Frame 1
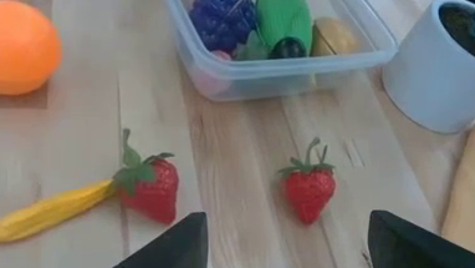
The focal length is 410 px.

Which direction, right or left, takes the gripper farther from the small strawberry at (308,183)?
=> left
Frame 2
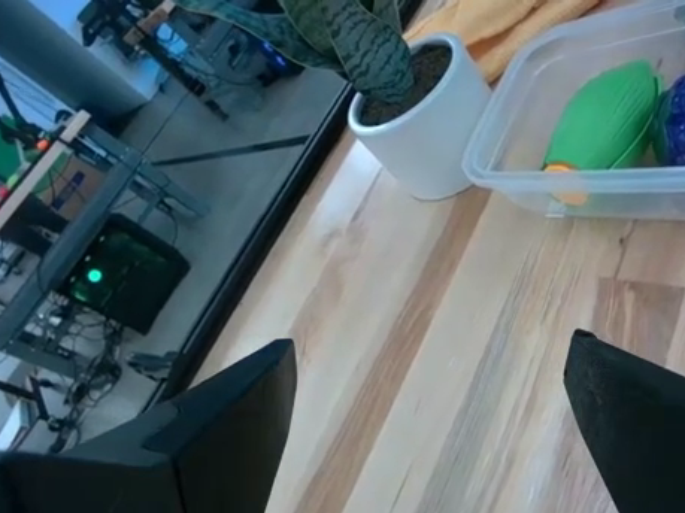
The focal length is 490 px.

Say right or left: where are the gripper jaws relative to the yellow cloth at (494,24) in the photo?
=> left
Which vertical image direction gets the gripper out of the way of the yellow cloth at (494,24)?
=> down
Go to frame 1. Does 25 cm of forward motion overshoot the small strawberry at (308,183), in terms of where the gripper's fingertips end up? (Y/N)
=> Y
